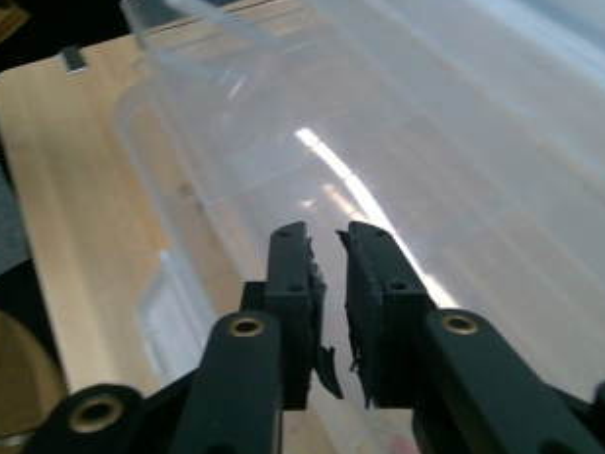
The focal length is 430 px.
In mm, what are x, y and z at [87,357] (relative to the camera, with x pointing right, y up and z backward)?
(-143, -87, -279)

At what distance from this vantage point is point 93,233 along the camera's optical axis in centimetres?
33.5

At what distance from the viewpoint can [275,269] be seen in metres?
0.08

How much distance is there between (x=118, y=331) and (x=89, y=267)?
2.42 inches

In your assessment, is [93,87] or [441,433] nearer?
[441,433]

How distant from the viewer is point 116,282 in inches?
12.25

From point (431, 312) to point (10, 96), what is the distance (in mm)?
500

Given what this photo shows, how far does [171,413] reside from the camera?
0.205ft

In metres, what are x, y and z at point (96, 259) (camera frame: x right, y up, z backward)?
(-0.158, -0.025, -0.322)

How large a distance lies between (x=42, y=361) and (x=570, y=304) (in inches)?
14.40

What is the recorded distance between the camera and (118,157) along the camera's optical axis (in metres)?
0.38

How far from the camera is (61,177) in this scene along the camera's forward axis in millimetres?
368

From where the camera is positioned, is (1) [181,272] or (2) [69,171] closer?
(1) [181,272]

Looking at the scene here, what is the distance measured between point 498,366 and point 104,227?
1.105ft

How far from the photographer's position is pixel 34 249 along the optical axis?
1.067 feet

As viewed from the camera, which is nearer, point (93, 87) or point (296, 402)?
point (296, 402)

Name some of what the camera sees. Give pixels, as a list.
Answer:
- clear wall [466,139]

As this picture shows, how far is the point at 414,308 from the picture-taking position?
74 millimetres
